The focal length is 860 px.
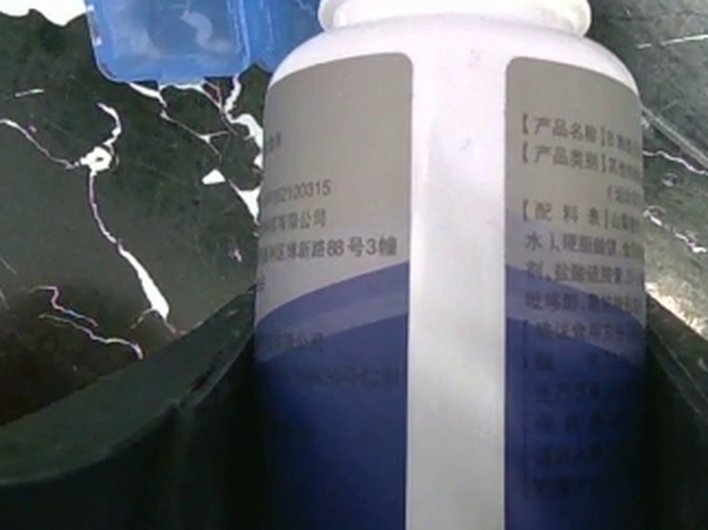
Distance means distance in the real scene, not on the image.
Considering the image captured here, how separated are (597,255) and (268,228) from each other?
3.9cm

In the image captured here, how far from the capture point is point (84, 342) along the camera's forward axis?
0.690 ft

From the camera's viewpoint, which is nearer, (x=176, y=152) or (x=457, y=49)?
(x=457, y=49)

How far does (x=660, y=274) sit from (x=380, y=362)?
0.347 feet

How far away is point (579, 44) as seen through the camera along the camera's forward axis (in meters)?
0.096

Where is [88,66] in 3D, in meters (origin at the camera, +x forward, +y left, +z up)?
(0.179, 0.054, 0.041)

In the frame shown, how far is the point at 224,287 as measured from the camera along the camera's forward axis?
197 mm

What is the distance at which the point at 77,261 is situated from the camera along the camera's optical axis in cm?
20.1

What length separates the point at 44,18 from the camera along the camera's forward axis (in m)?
0.177

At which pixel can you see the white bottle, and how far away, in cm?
(448, 279), 9.0 cm

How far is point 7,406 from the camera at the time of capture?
0.730 ft

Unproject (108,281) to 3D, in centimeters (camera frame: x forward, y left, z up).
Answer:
(20.2, 5.5, -0.3)

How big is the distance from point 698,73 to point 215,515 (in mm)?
141

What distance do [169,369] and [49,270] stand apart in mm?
115

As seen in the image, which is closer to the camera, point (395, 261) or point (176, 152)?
point (395, 261)

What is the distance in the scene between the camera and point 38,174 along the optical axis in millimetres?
192

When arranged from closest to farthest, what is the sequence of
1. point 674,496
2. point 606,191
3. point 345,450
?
point 674,496 < point 345,450 < point 606,191

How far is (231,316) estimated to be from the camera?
0.117 m
